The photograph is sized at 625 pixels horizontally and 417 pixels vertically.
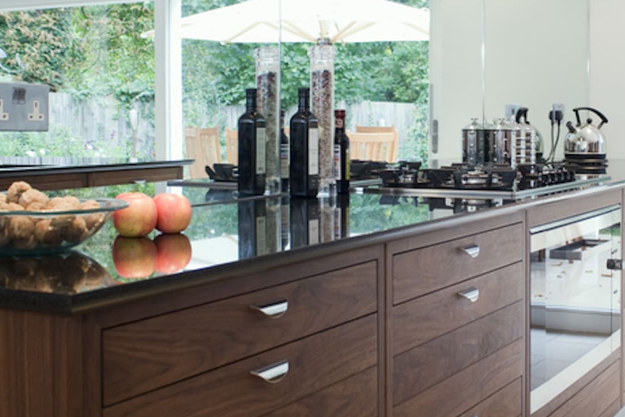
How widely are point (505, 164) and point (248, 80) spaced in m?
1.10

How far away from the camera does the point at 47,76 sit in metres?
2.02

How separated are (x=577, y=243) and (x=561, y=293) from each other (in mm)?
181

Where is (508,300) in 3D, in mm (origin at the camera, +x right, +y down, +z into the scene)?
(472, 223, 2306)

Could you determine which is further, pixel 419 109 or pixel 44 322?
pixel 419 109

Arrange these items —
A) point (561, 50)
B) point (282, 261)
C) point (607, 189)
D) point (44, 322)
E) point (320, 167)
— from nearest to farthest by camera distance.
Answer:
point (44, 322) < point (282, 261) < point (320, 167) < point (607, 189) < point (561, 50)

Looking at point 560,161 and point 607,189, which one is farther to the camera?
point 560,161

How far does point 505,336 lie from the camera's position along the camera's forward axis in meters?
2.29

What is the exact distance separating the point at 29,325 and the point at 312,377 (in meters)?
0.53

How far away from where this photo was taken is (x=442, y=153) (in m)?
3.96

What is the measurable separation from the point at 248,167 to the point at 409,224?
2.30 feet

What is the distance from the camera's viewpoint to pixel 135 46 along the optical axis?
2.19m

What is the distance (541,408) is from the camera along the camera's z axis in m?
2.49

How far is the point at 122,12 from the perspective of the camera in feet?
7.08

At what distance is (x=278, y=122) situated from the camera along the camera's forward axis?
250cm

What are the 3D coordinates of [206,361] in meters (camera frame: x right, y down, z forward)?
(-0.14, 0.20, 1.35)

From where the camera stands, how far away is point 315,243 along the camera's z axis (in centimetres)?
154

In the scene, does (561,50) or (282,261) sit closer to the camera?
(282,261)

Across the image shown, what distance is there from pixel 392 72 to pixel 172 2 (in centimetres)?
119

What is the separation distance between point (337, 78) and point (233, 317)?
147 centimetres

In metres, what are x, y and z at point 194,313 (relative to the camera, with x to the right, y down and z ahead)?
(-0.15, 0.14, 1.32)

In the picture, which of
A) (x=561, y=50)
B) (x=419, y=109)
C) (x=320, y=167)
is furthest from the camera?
(x=561, y=50)

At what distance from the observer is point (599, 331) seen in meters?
2.87
